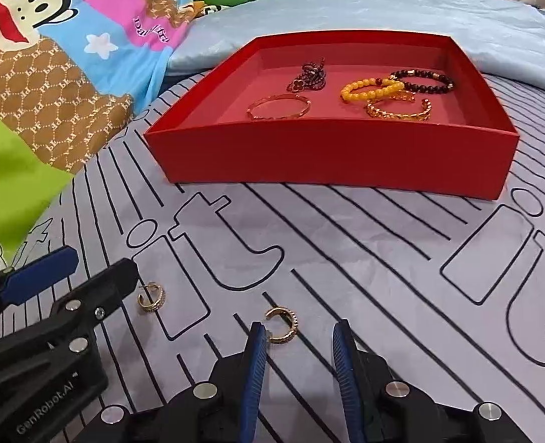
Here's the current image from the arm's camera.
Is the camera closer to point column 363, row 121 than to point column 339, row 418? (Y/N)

N

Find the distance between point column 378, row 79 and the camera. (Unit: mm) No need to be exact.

roughly 287 mm

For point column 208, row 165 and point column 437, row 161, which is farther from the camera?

point column 208, row 165

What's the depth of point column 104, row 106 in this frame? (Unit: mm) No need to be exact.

roughly 393 mm

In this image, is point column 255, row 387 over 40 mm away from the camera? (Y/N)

Y

